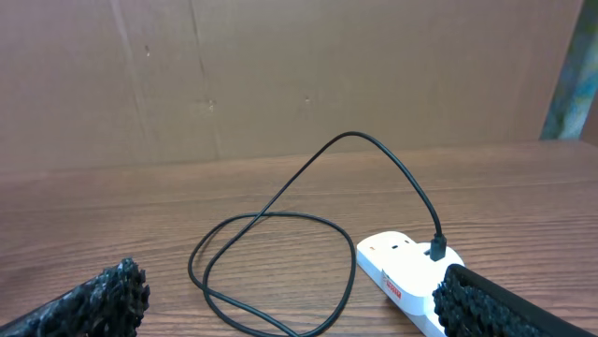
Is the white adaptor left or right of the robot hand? The lateral correction needed for the white adaptor is to the right.
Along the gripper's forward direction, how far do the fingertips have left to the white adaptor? To be level with the white adaptor, the gripper must still advance 13.7 cm.
